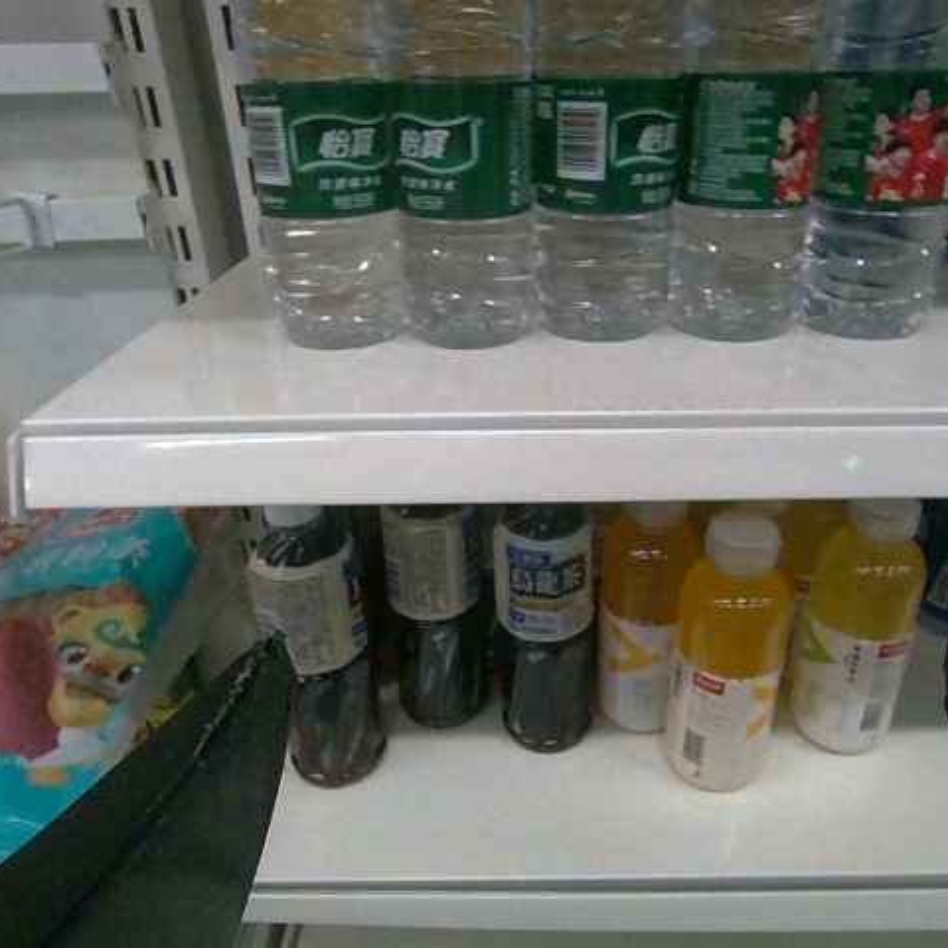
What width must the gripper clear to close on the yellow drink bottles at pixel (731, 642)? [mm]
About 63 millimeters
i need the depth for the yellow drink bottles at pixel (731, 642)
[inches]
About 18 inches
